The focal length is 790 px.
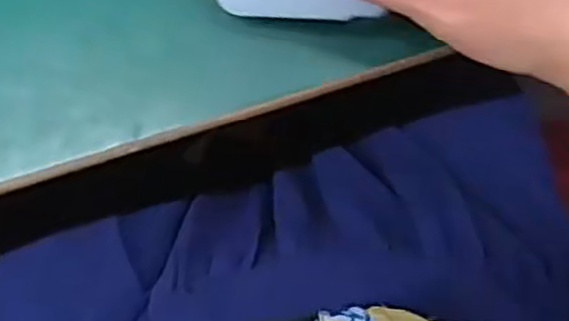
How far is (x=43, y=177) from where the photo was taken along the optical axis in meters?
0.338

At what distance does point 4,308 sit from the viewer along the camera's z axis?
512 millimetres

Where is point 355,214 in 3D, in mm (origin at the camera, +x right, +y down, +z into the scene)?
(43, 32, 472)

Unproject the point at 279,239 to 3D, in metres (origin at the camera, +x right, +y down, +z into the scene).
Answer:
(-0.002, 0.045, 0.466)

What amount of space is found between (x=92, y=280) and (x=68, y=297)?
1.7cm

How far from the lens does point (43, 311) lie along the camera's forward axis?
491 mm

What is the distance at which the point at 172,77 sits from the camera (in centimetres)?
33.8

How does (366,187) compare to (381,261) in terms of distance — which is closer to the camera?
(381,261)

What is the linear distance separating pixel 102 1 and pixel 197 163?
0.440 metres

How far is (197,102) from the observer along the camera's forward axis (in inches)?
13.23

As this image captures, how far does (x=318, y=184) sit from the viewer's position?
0.509 m

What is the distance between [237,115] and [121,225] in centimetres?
19.9

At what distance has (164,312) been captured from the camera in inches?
17.49

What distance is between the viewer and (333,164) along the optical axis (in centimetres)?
51.2

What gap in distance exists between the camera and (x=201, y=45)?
0.338 m

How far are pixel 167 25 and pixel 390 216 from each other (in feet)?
0.631

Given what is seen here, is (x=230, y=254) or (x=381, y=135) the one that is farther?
(x=381, y=135)

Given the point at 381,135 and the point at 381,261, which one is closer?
the point at 381,261

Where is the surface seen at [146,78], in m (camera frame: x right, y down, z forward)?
(-0.057, -0.035, 0.338)

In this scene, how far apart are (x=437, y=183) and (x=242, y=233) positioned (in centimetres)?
12.3

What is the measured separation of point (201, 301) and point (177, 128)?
0.434ft
